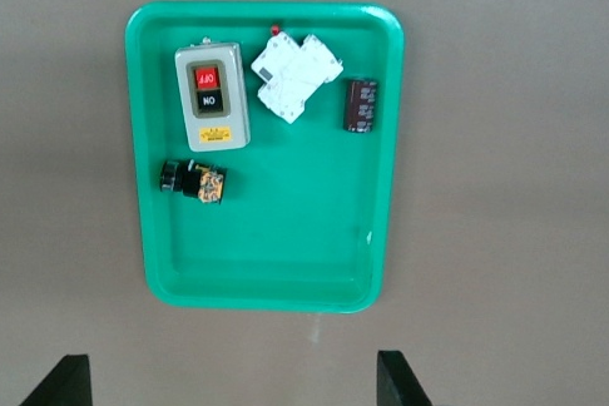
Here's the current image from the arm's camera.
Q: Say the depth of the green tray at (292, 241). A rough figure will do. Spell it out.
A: five hundred fifty-two millimetres
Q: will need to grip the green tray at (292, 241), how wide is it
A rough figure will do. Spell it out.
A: two hundred sixty-three millimetres
